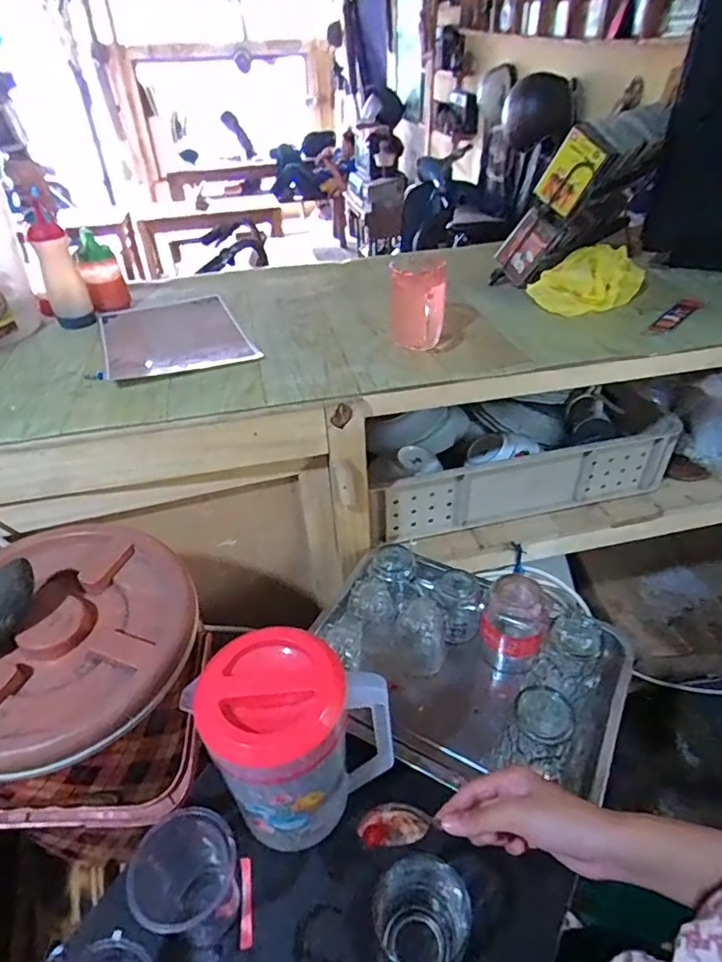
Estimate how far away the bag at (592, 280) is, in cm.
91.5
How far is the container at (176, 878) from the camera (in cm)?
50.4
